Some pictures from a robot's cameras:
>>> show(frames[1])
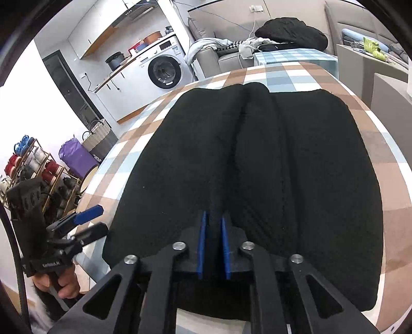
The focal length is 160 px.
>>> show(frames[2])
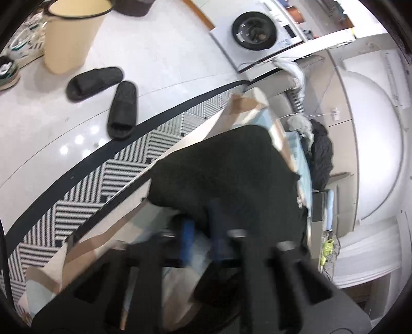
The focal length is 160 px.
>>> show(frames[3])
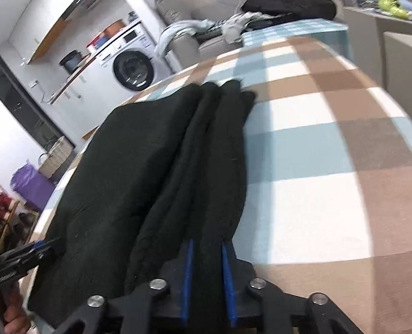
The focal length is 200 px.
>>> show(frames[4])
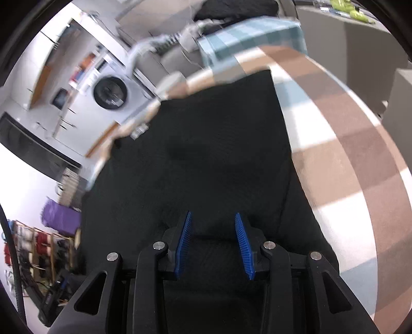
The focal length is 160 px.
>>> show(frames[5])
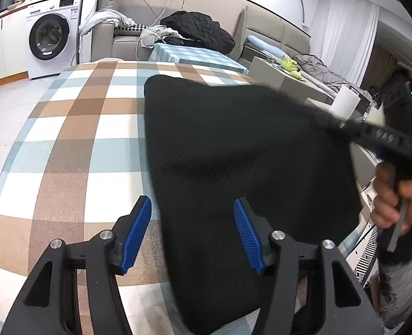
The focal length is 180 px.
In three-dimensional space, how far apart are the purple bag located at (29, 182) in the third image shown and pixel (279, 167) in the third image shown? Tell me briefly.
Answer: Close to 191.5 centimeters.
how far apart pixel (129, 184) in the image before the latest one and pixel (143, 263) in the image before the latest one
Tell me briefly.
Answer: It's about 26.4 centimeters.
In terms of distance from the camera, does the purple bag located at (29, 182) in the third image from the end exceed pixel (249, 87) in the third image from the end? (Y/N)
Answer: Y
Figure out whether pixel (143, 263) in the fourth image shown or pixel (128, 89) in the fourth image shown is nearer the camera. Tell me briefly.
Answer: It looks like pixel (143, 263) in the fourth image shown is nearer.
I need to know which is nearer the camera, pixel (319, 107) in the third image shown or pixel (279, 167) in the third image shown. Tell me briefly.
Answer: Pixel (279, 167) in the third image shown is closest.
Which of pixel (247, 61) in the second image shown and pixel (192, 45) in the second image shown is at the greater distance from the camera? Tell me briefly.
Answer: My answer is pixel (247, 61) in the second image shown.
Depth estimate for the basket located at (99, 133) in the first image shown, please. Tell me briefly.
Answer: Looks like 126.0 centimeters.
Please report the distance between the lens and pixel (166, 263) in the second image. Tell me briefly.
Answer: Around 6.3 centimeters.
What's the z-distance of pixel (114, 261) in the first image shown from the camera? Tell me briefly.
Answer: Estimated at 14.7 centimeters.
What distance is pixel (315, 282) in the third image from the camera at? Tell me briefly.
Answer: Roughly 9.3 centimeters from the viewpoint.
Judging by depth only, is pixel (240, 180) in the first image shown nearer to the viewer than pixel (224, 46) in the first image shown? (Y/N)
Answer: Y
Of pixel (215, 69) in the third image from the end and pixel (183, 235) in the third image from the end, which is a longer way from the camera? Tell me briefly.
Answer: The more distant is pixel (215, 69) in the third image from the end.
